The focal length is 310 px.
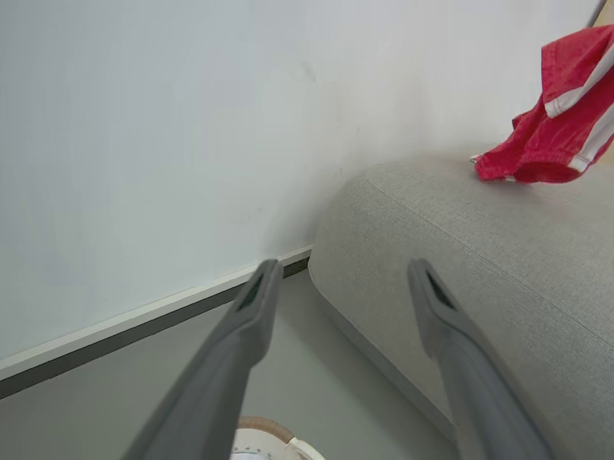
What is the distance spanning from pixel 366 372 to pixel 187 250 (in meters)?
0.388

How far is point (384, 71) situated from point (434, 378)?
0.537 metres

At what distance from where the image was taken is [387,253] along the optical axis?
434 mm

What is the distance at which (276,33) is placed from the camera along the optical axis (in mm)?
421

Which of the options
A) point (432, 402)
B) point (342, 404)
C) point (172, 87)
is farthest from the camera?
point (342, 404)

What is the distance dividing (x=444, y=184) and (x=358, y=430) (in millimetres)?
413

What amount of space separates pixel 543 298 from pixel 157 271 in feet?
1.738

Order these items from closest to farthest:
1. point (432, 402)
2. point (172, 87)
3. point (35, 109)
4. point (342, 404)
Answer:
1. point (35, 109)
2. point (172, 87)
3. point (432, 402)
4. point (342, 404)

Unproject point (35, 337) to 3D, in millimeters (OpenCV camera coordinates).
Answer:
(-362, 143, 429)

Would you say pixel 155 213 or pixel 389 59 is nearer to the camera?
pixel 155 213

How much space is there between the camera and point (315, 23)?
44.7 cm

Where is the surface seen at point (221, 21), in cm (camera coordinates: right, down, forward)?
(-9.7, -24.0, 37.4)

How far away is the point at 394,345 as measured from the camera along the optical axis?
0.456 metres

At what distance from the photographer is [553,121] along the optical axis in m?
0.376

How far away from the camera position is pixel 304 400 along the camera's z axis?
51.1 centimetres

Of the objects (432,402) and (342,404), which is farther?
(342,404)

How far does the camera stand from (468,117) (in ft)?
2.942

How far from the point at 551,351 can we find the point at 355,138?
489 millimetres

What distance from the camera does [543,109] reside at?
391 mm

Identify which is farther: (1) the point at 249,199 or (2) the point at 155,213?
(1) the point at 249,199

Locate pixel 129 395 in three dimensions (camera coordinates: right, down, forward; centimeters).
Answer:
(-26.5, 24.9, 47.3)

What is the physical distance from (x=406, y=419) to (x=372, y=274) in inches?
10.80

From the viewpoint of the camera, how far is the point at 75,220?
38.9 cm
